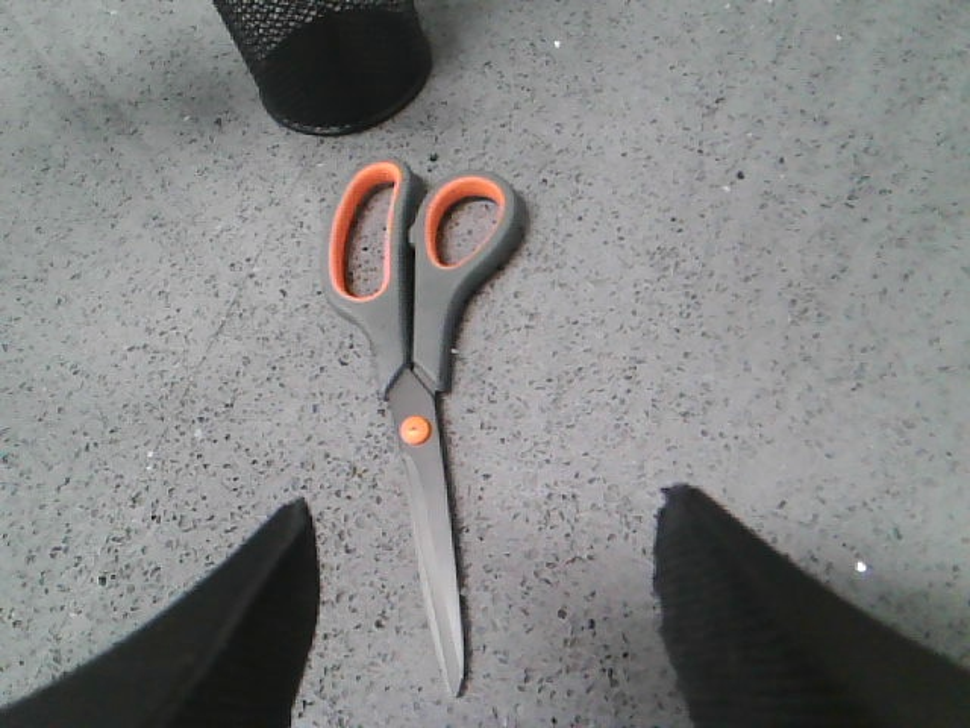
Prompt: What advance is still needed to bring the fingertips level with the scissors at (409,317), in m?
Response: 0.16

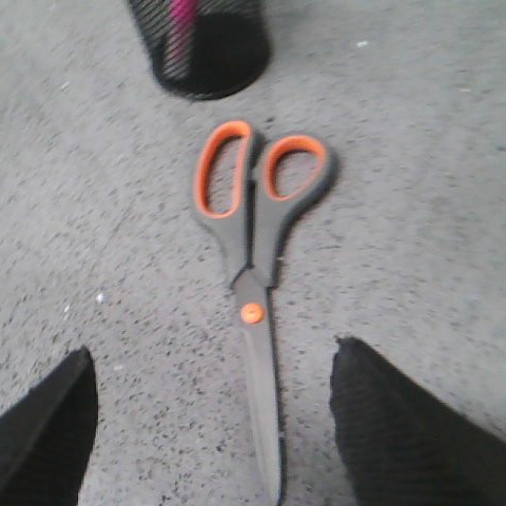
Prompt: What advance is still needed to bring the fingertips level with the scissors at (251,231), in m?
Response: 0.15

